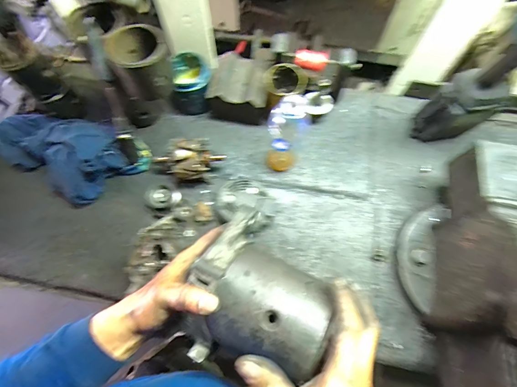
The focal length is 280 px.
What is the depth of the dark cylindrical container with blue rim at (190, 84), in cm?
62.9
